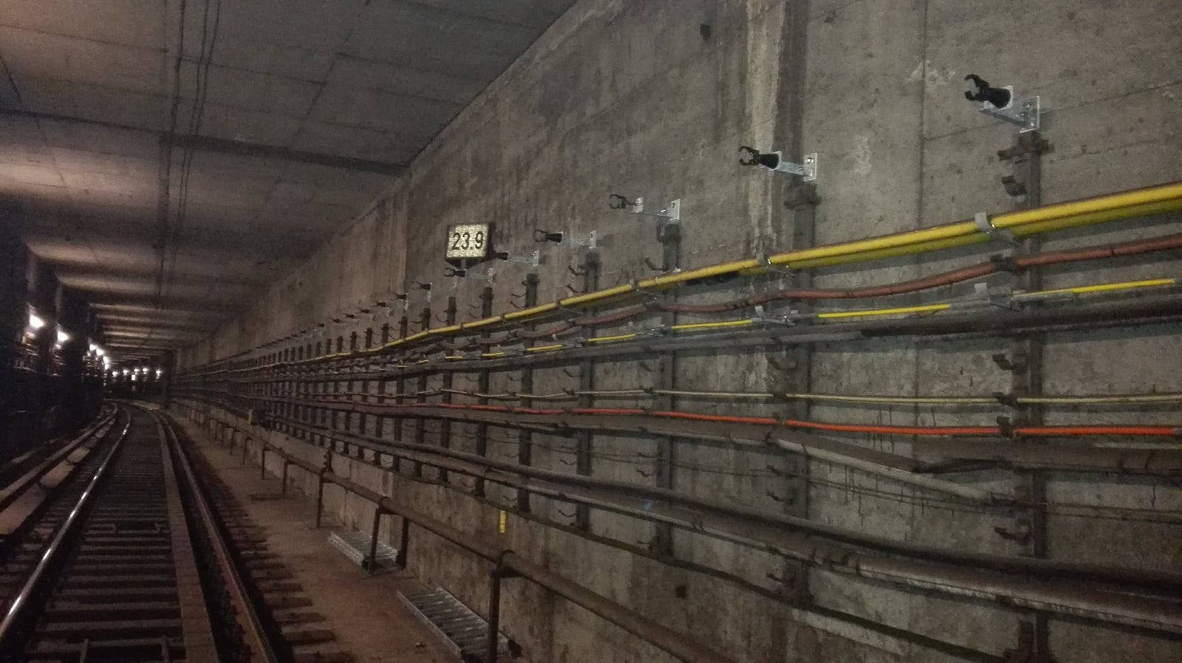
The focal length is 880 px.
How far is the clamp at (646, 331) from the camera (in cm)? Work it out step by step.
Opposite edges: (628, 329), (667, 332)
Real size ≈ 19.9 cm
Size in pixels = √((667 - 628)² + (332 - 329)²) = 39 px
Distance = focal length · real size / size in pixels = 880 · 19.9 / 39 = 449.0 cm
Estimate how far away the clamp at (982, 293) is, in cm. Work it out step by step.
Opposite edges: (949, 305), (1015, 305)
Real size ≈ 18.6 cm
Size in pixels = 1015 - 949 = 66 px
Distance = focal length · real size / size in pixels = 880 · 18.6 / 66 = 248.0 cm
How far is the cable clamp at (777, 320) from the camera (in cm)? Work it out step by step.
Opposite edges: (754, 313), (795, 321)
Real size ≈ 16.0 cm
Size in pixels = √((795 - 754)² + (321 - 313)²) = 42 px
Distance = focal length · real size / size in pixels = 880 · 16.0 / 42 = 335.2 cm
